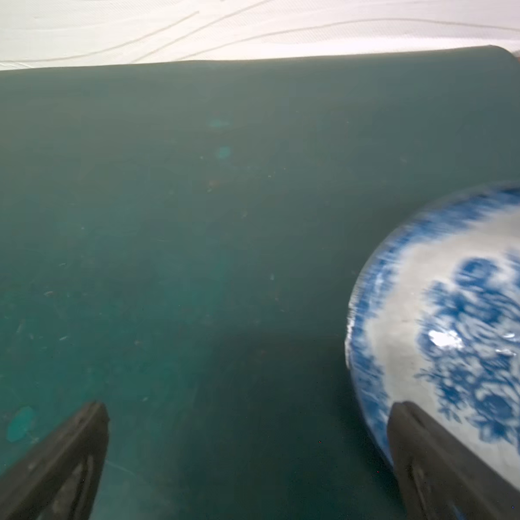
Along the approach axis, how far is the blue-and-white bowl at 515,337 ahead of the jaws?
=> 44 mm.
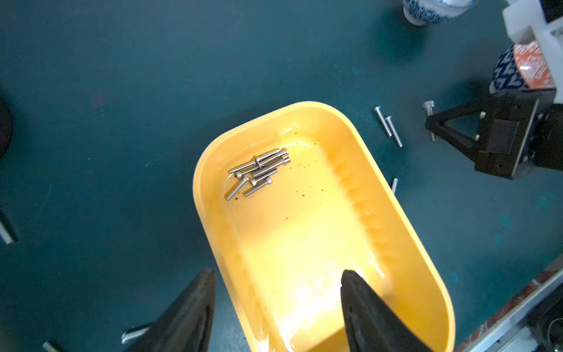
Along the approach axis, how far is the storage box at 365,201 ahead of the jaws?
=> 111 mm.
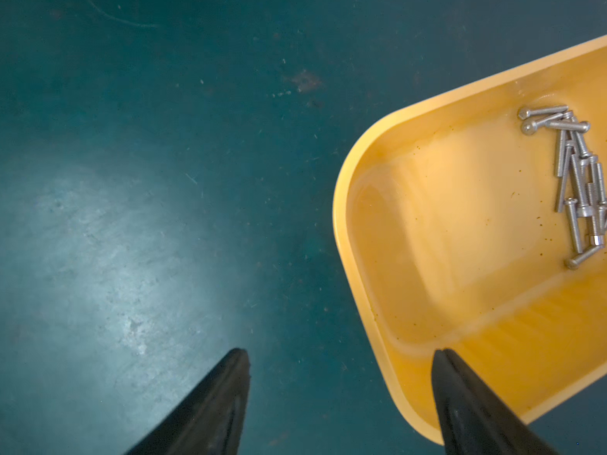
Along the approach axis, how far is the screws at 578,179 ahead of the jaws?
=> 151 mm.
